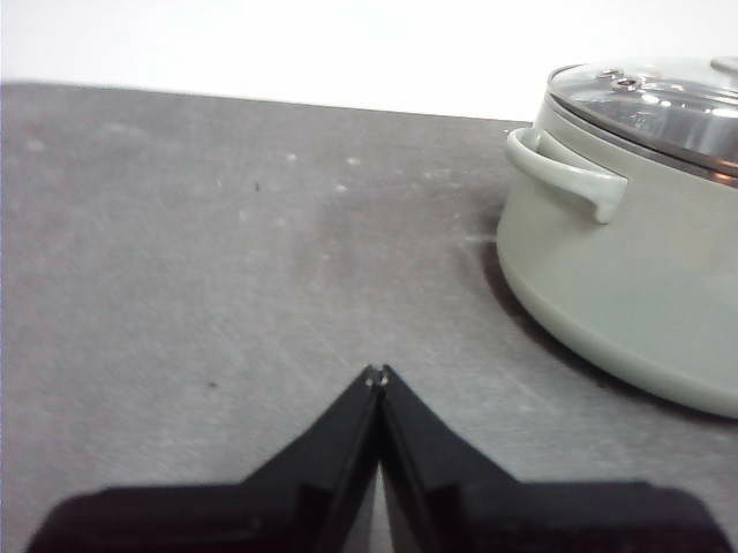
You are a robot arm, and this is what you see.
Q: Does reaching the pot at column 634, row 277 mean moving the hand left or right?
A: right
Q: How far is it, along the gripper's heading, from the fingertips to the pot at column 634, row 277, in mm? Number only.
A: 130
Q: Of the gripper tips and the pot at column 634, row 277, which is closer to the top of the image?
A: the pot at column 634, row 277
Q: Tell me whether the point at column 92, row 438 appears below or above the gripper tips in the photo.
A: below
